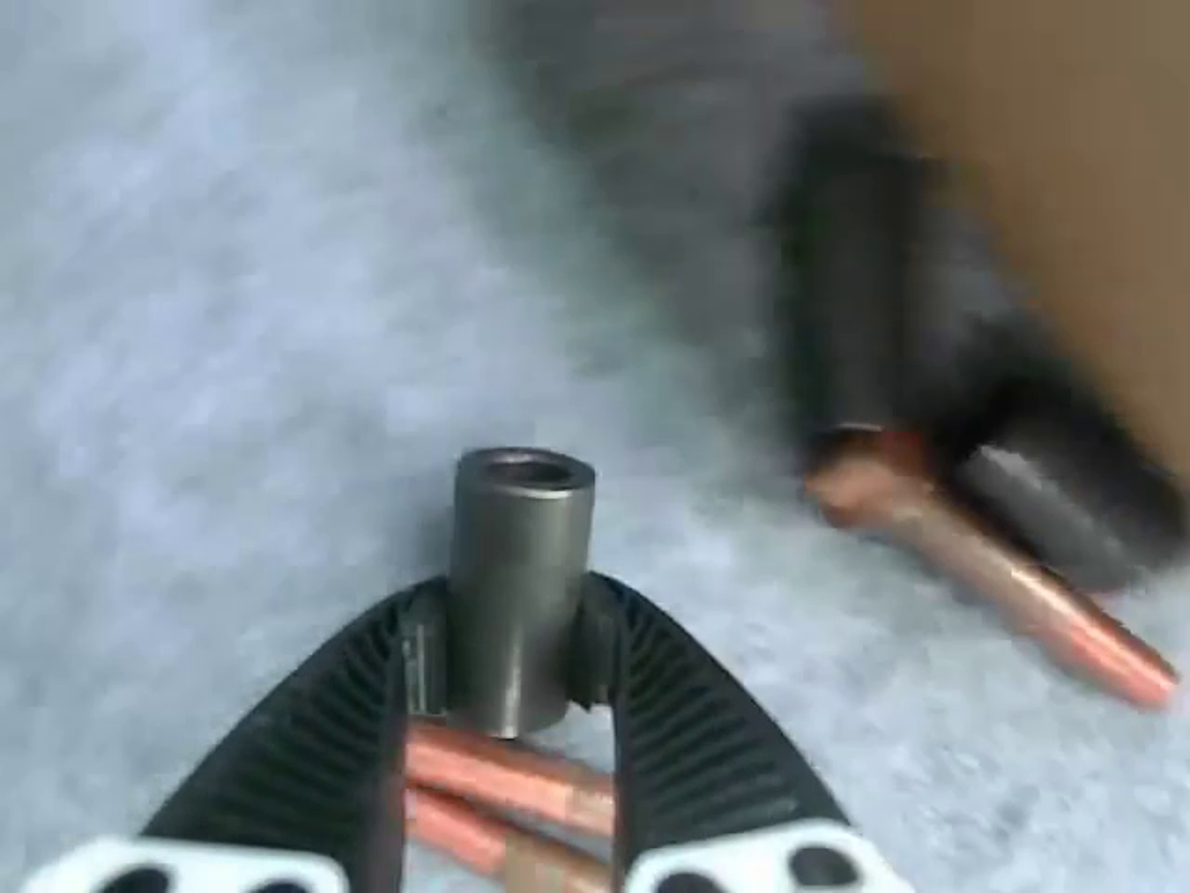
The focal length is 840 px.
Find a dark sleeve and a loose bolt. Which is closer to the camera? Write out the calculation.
Dark sleeve: at (521, 560), depth ≈ 10.8 cm
Loose bolt: at (1004, 588), depth ≈ 13.2 cm
Depths: 10.8 < 13.2
Closer to the camera: dark sleeve
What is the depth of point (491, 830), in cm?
13.4
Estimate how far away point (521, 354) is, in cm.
13.0
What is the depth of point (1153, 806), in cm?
15.2
